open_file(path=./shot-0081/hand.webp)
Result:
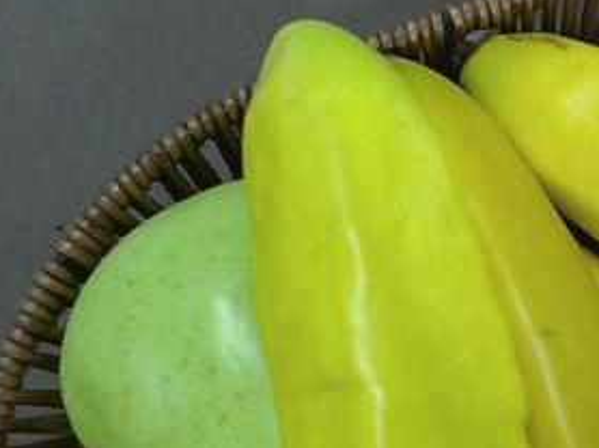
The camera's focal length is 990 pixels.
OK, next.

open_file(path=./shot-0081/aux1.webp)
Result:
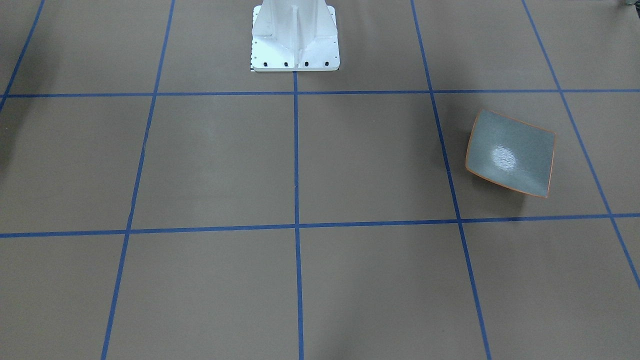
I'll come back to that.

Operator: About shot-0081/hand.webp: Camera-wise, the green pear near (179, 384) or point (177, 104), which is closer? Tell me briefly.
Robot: That's the green pear near (179, 384).
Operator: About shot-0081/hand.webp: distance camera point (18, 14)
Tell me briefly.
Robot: Maybe 26.5 centimetres.
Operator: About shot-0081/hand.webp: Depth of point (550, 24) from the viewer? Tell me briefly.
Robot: 24.1 centimetres or so.
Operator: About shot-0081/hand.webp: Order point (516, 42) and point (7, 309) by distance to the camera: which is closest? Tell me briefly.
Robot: Point (516, 42) is the nearer one.
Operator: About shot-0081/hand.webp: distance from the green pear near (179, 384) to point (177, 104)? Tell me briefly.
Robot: It comes to 10.3 centimetres.
